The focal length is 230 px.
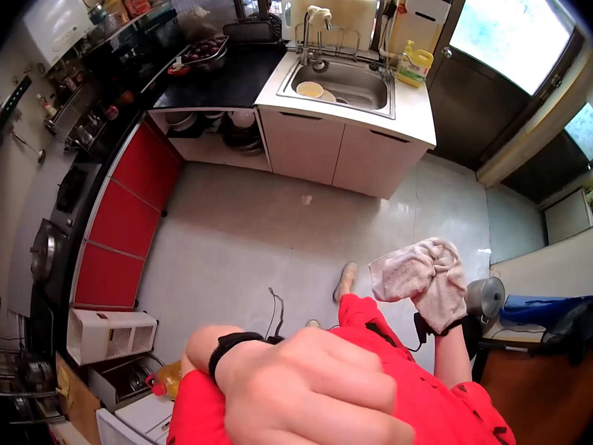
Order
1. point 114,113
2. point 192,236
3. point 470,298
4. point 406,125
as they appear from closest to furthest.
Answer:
point 406,125 → point 114,113 → point 470,298 → point 192,236

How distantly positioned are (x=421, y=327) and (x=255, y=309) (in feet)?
3.788

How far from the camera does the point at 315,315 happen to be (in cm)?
133.5

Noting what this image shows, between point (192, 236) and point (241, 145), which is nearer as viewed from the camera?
point (241, 145)

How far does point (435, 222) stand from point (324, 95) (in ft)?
3.972

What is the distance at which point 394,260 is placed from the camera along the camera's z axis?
1.626 feet

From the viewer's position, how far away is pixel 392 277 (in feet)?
1.590

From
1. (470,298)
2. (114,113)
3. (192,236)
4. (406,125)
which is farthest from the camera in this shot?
(192,236)

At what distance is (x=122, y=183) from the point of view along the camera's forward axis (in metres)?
0.987

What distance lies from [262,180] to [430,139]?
3.586 feet

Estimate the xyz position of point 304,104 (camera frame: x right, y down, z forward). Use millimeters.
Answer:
(34, -499, 871)

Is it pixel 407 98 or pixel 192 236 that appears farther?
pixel 192 236

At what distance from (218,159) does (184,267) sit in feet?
2.706

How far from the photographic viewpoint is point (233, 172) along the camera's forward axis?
1.540 meters

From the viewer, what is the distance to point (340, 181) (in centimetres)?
136.2

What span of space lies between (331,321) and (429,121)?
1.253 meters

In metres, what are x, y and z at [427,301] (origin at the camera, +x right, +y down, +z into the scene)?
(0.266, 0.158, 0.390)

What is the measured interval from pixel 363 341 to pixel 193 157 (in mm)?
1522

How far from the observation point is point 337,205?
1.500 m

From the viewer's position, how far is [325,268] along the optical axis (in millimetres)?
1425

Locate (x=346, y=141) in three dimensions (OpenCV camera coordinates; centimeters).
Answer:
(23.6, -38.9, 102.9)

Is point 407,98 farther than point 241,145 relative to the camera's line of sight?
No

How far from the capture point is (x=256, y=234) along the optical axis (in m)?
1.546
